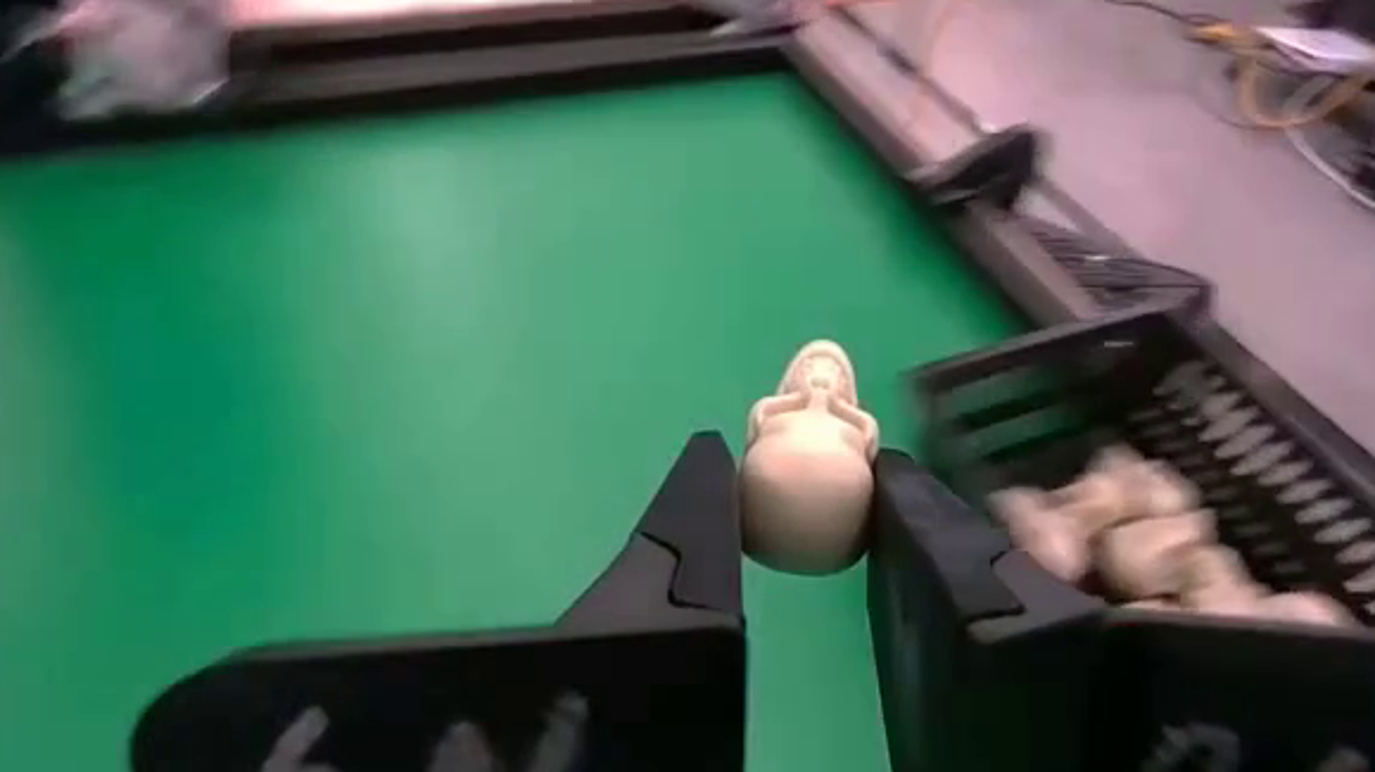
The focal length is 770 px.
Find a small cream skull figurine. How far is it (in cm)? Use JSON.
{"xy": [808, 476], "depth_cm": 9.2}
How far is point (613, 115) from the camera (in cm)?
39.2
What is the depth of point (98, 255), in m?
0.289
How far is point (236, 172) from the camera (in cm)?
33.2
